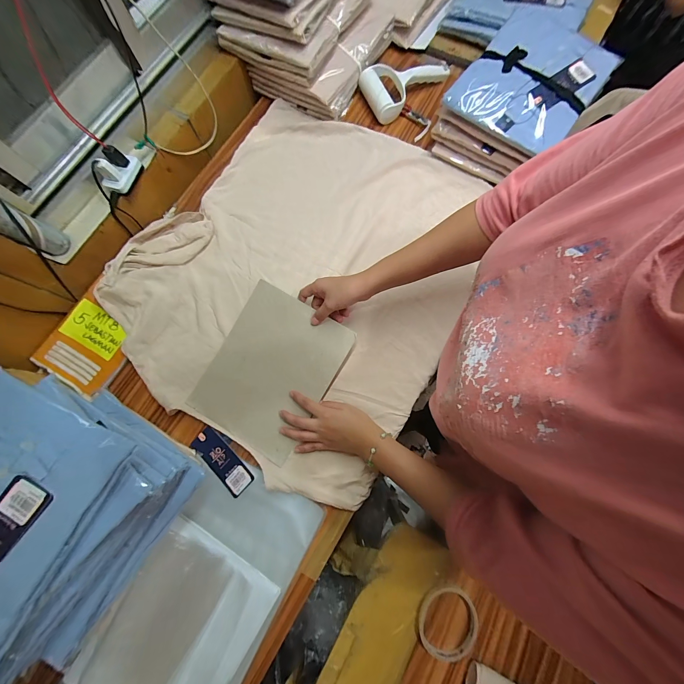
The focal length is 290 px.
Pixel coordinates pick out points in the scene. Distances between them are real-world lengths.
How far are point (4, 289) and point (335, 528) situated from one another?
2.109 feet

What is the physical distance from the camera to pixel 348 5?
0.575 meters

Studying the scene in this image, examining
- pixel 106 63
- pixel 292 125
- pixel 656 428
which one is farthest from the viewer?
pixel 292 125

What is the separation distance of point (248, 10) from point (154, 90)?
0.220m

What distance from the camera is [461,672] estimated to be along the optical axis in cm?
40.5

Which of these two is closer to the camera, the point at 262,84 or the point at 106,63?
the point at 106,63

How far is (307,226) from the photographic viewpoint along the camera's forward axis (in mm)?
581

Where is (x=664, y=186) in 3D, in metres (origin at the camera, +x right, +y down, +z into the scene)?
(0.186, -0.090, 0.169)

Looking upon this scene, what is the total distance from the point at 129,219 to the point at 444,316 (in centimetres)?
61.4

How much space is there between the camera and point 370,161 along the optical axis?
60.8 centimetres

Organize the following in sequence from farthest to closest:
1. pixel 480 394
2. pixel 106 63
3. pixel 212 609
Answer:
pixel 106 63, pixel 212 609, pixel 480 394

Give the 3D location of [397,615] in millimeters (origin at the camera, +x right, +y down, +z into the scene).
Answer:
(81, 400, 429)

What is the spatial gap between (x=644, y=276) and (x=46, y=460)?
0.530 m

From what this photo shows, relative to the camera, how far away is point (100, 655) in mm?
414

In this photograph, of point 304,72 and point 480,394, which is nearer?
point 480,394

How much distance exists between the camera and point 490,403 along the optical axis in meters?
0.234

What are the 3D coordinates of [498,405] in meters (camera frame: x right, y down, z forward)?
(0.121, 0.049, 0.227)

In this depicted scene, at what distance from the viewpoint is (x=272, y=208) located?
58.9 centimetres

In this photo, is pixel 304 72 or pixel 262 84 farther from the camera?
pixel 262 84

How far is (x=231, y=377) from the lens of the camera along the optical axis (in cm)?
50.9

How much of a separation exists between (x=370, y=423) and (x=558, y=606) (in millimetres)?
276

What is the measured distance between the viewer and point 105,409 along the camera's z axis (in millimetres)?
441

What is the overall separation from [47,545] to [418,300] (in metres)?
0.572
